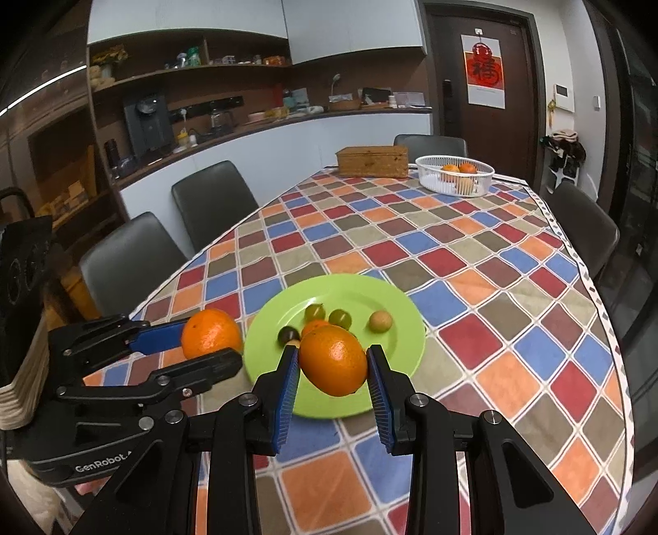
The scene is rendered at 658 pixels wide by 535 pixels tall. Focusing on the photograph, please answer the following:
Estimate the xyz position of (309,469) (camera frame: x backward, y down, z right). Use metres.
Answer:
(-0.191, 0.174, -0.022)

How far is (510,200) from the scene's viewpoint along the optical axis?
0.601m

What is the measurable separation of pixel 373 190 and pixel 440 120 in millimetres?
1560

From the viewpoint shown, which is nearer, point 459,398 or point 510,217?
point 459,398

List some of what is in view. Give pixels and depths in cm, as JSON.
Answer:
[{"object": "white basket", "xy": [454, 175], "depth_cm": 57.8}, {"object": "green plate", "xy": [403, 324], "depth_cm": 29.8}, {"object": "smaller orange", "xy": [333, 360], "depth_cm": 10.6}, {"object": "brown fruit", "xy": [378, 321], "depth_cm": 29.7}]

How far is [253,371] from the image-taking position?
268 mm

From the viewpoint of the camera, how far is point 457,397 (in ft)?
0.740

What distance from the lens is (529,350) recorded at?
0.244 meters

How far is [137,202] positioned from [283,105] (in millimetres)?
1763

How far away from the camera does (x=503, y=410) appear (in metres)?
0.198

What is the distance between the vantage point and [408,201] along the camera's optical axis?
2.080 feet

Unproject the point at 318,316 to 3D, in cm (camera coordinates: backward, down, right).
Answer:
(-32.0, 4.1, -1.9)

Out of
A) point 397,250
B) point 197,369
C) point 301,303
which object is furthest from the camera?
point 397,250

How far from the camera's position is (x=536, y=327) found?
0.267 metres

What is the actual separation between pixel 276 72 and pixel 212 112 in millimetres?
802

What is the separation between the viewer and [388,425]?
72 millimetres

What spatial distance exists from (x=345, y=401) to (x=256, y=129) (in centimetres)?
150.2
